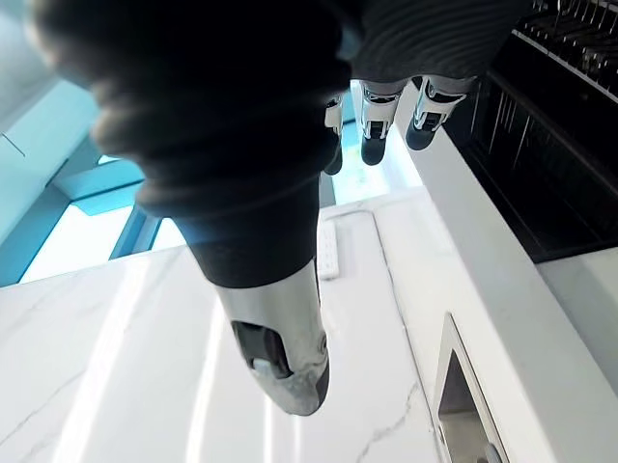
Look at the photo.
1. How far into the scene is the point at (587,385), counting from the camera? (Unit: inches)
About 5.8 inches.
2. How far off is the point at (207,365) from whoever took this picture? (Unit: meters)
About 0.744 meters.
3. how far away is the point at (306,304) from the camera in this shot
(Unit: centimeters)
About 6.5 centimeters.
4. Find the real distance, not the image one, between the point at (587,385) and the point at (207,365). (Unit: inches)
About 29.6 inches.
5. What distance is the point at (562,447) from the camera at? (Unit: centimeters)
About 13.4 centimeters.
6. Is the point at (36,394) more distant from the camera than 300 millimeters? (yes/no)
Yes.
